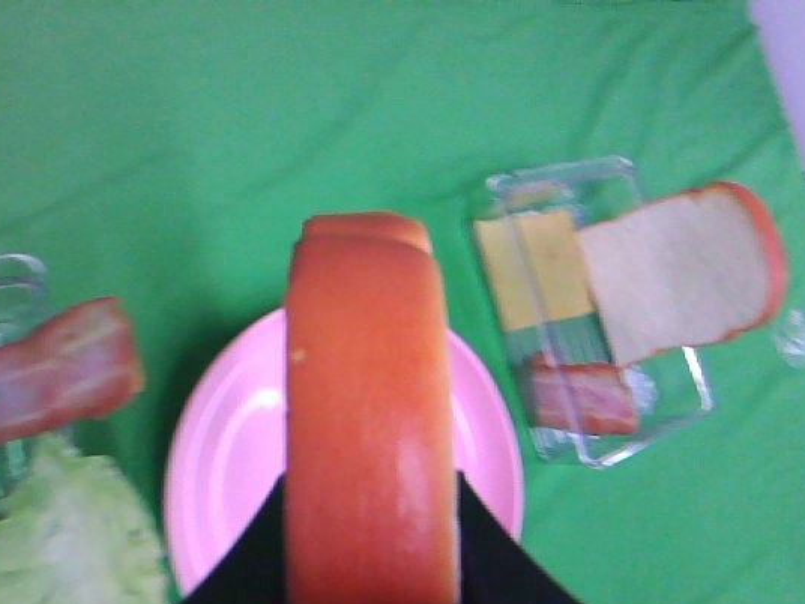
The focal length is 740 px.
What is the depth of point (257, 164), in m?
0.44
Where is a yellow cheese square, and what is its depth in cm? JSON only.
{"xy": [545, 233], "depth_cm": 54.1}
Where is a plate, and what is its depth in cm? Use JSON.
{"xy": [226, 459], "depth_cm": 37.5}
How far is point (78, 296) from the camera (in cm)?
36.9
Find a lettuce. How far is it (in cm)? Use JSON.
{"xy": [62, 564], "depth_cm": 31.5}
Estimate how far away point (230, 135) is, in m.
0.43
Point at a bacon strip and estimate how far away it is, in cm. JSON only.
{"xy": [75, 368], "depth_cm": 29.3}
